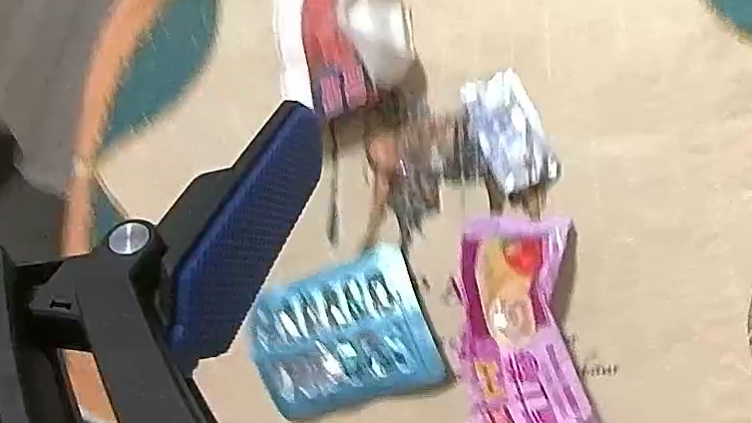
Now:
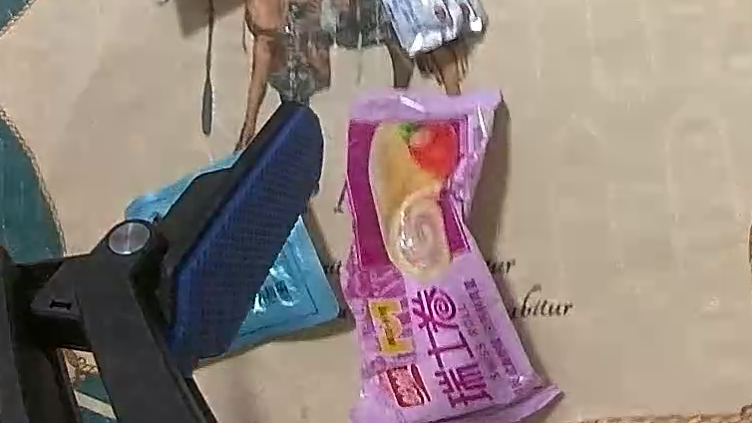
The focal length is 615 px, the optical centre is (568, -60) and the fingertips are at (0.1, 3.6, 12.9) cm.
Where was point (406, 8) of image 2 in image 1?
[502, 157]
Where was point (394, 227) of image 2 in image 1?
[493, 311]
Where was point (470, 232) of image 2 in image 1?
[550, 312]
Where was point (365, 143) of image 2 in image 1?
[473, 253]
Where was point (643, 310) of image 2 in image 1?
[670, 370]
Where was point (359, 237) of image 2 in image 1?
[469, 319]
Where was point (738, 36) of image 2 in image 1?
[742, 177]
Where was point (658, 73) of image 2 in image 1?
[683, 204]
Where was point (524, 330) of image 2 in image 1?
[584, 384]
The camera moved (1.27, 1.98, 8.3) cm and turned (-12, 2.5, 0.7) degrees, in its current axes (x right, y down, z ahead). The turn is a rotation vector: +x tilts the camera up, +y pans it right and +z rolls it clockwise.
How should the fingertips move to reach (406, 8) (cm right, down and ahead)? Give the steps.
Match in image 1: (502, 157)
Lens distortion: small
Without the rotation = (502, 157) rotated by (12, -2.5, -0.7) degrees = (480, 22)
Disparity in x = 480 - 406 = 74 px
Pixels from centre = 480 - 568 = -88 px
Depth = (focal length * move right - pixels from centre * move ahead) / disparity = (615 * 1.27 - (-88) * 8.3) / 74 = (781.05 - (-730.4)) / 74 = 1511.45 / 74 = 20.4 cm
Right of the camera = (x - centre x) * depth / focal length = (406 - 568) * 20.4 / 615 = -5.4 cm
Down from the camera = (y - centre y) * depth / focal length = (8 - (-60)) * 20.4 / 615 = 2.3 cm
Offset = (right, down, depth) - fingertips = (-5.4, 2.3, 20.4) - (0.1, 3.6, 12.9) = (-5.5, -1.3, 7.5) cm
If I closed now, would that point be between the fingertips? no
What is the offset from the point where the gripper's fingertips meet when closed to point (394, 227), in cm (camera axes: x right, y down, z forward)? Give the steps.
Match in image 1: (493, 311)
Lens distortion: too large to triangulate
Estimated depth: about 16.5 cm
Right of the camera: about -5.2 cm
Down from the camera: about 8.6 cm
Offset = (right, down, depth) - fingertips = (-5.2, 8.6, 16.5) - (0.1, 3.6, 12.9) = (-5.3, 5.0, 3.6) cm
If I closed now, would that point be between the fingertips? no
